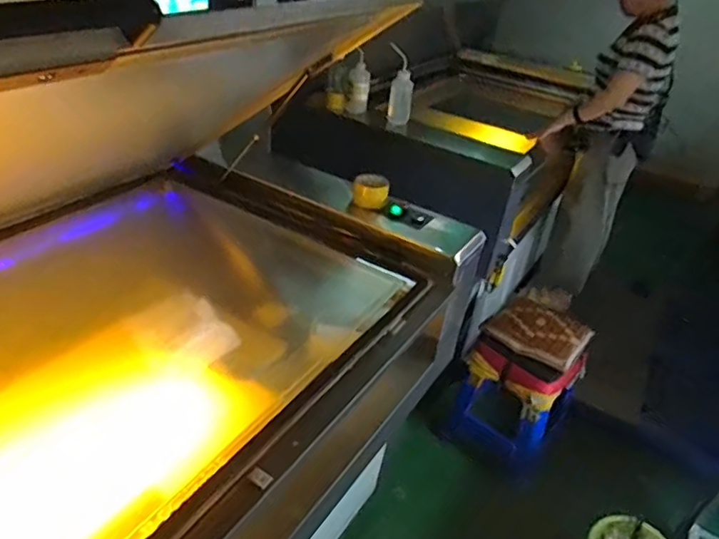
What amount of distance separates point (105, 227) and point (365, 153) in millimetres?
1003

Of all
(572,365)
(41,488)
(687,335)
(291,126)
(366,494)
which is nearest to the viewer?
(41,488)

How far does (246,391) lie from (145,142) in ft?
2.069

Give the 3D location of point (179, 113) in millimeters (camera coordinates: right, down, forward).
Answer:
(-426, -368, 1338)

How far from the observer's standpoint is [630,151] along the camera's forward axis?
92.93 inches

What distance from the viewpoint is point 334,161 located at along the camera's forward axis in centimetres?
211.4

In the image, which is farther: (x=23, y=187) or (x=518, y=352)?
(x=518, y=352)

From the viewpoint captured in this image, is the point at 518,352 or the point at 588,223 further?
the point at 588,223

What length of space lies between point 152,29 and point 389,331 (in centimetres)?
69.2

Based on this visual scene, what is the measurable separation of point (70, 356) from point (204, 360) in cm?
28.0

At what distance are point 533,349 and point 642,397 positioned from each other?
0.929 metres

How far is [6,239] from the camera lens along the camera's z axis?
47.56 inches

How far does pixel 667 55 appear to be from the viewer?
207.6 cm

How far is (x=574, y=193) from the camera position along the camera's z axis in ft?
8.208

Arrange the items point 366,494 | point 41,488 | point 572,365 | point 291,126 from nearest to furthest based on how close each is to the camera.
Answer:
point 41,488 → point 366,494 → point 572,365 → point 291,126

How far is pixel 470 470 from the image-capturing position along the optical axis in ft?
6.412

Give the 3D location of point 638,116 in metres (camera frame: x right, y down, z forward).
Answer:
(1.129, -0.620, 2.294)

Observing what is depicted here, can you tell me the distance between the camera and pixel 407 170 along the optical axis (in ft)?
7.170

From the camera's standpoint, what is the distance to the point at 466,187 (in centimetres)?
223.6

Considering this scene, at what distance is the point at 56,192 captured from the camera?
124.4 cm

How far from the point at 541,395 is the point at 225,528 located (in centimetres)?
137.4

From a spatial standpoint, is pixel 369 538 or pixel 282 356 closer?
pixel 282 356

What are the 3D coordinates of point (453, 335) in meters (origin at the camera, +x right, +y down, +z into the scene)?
(0.239, 0.168, 1.444)
